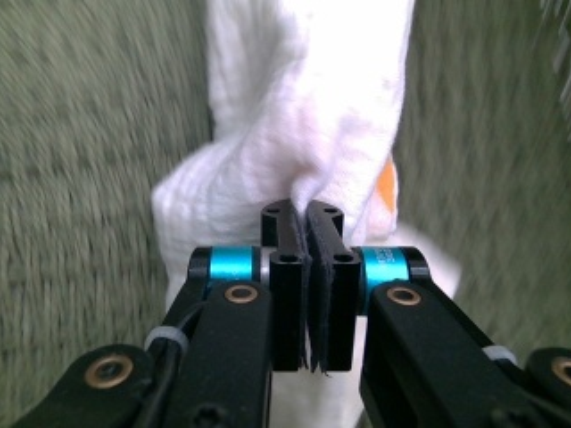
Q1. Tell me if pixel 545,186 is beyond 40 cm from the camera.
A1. No.

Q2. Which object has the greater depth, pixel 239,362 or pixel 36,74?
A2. Of the two, pixel 239,362 and pixel 36,74, the farther is pixel 36,74.

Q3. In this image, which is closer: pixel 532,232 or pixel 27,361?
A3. Depth-wise, of pixel 532,232 and pixel 27,361, the nearer is pixel 27,361.

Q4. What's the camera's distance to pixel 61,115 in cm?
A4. Pixel 61,115 is at a depth of 14.8 cm.

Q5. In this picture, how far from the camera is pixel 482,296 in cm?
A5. From where the picture was taken, pixel 482,296 is about 15.7 cm away.

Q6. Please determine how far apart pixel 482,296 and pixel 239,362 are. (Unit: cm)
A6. Straight-line distance, pixel 482,296 to pixel 239,362: 13.2 cm.

